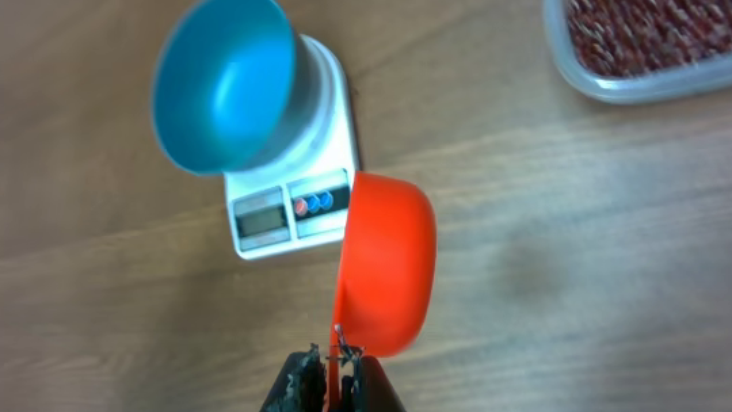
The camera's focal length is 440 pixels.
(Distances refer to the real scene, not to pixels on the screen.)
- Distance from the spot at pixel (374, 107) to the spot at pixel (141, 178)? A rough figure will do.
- about 34 cm
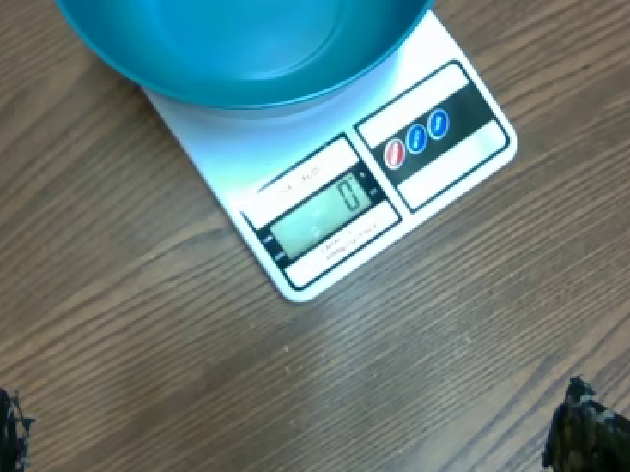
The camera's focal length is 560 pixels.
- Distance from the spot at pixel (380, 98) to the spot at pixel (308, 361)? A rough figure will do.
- about 14 cm
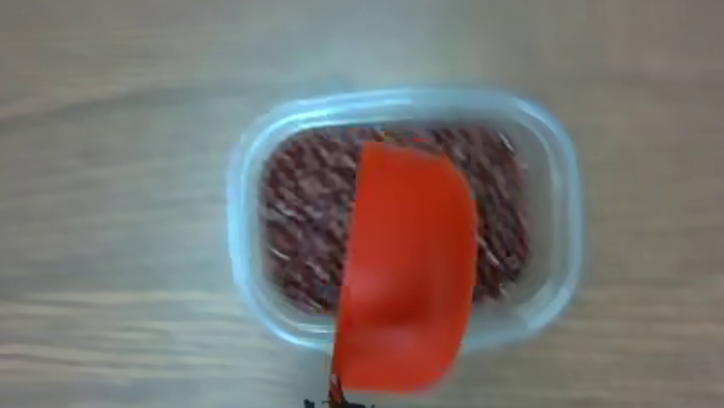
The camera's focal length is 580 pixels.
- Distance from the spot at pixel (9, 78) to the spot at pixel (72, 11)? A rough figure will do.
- about 5 cm
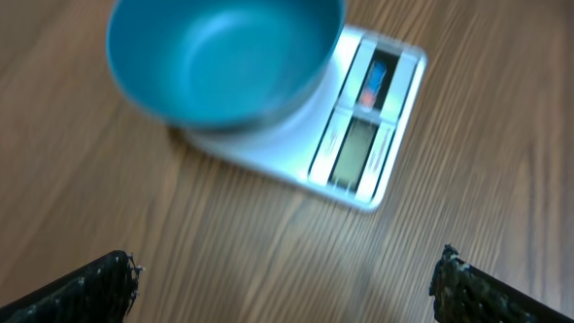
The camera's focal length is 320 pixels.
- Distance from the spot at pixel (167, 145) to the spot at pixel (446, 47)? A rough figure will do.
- about 28 cm
